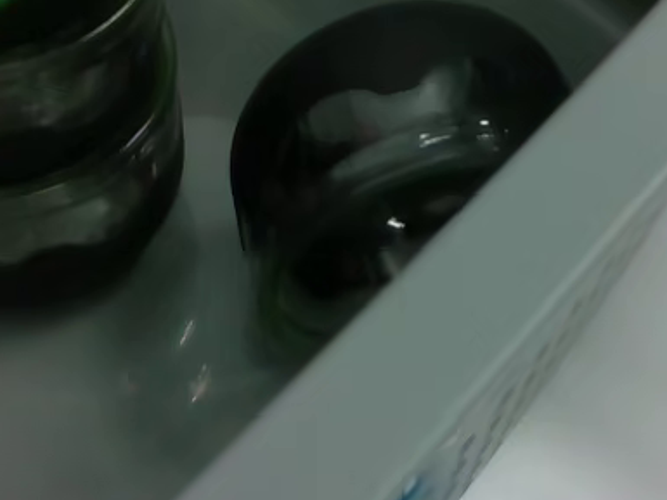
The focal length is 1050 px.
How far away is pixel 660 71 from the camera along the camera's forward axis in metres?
0.090

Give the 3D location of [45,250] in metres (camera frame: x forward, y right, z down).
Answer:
(0.218, -0.059, 0.000)

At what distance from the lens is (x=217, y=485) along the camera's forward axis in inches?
2.73

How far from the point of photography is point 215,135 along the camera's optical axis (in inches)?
10.85

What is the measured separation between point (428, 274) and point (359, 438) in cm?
1.4

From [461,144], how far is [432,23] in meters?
0.027

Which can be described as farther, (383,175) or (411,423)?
(383,175)

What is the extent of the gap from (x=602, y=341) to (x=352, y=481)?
193mm

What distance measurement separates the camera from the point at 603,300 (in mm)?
251

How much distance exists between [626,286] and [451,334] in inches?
7.67

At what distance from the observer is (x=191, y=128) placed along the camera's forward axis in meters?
0.277

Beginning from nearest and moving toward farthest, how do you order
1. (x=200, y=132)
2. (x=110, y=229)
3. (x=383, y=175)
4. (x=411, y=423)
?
(x=411, y=423), (x=383, y=175), (x=110, y=229), (x=200, y=132)

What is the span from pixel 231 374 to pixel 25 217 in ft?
0.197

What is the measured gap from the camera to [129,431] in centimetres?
23.2

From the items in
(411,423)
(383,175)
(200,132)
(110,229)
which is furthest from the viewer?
(200,132)

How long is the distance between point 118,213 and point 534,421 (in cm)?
10.4

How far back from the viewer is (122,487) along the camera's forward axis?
0.225 m

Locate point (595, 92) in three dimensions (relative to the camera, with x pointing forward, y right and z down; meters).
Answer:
(0.088, 0.022, -0.013)

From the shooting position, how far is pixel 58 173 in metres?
0.202

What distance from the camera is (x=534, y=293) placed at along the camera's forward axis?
7.8cm

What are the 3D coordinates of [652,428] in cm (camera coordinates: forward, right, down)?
(24.2, 7.3, 4.1)

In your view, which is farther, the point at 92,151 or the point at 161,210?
the point at 161,210

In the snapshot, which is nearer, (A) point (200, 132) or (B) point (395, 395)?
(B) point (395, 395)
